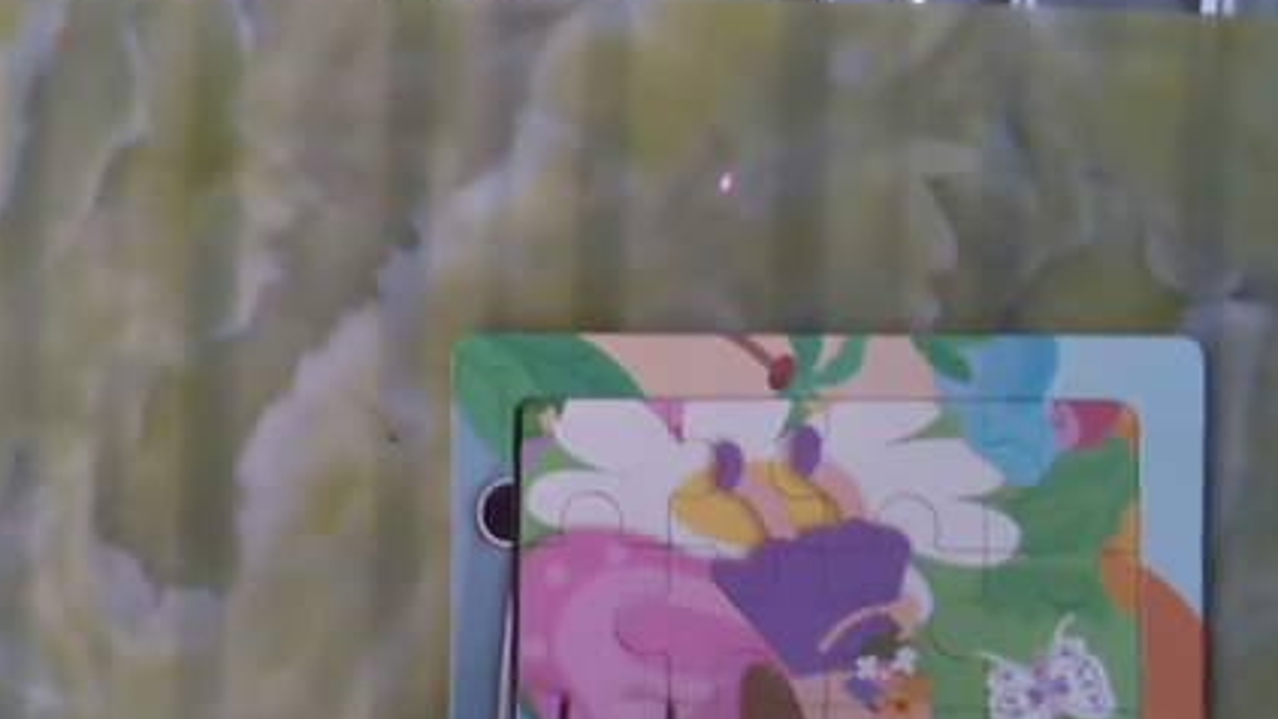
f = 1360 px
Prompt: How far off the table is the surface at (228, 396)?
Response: Around 0.0 centimeters

